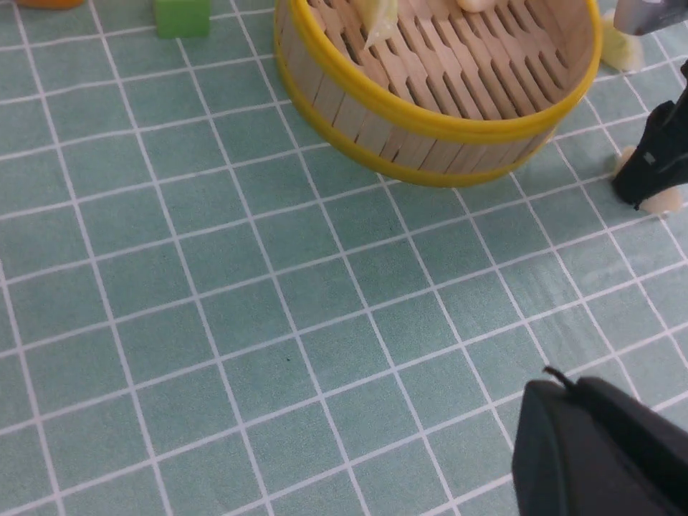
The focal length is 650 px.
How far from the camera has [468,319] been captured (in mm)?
404

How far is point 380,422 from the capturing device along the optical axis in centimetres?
36.4

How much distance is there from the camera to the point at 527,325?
414 mm

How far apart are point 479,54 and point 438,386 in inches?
9.28

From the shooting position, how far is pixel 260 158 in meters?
0.411

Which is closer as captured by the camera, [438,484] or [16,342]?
[16,342]

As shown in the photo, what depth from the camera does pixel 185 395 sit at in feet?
1.122

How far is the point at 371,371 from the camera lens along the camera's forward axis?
0.374 meters

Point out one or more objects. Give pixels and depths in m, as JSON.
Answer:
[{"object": "pale-yellow dumpling", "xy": [624, 51], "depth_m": 0.535}]

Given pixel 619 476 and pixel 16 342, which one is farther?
pixel 16 342

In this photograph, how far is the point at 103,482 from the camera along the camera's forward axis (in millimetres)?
315

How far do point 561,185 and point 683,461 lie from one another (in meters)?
0.397

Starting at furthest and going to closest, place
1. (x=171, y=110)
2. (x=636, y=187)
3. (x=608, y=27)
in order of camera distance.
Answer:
(x=608, y=27) → (x=636, y=187) → (x=171, y=110)

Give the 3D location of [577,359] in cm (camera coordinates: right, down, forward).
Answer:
(14.6, 6.4, 41.4)

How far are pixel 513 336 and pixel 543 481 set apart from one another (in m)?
0.317

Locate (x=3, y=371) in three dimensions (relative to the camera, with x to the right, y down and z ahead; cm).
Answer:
(-17.3, 5.8, 32.3)

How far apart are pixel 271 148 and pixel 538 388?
0.328m

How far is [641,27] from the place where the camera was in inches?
15.88
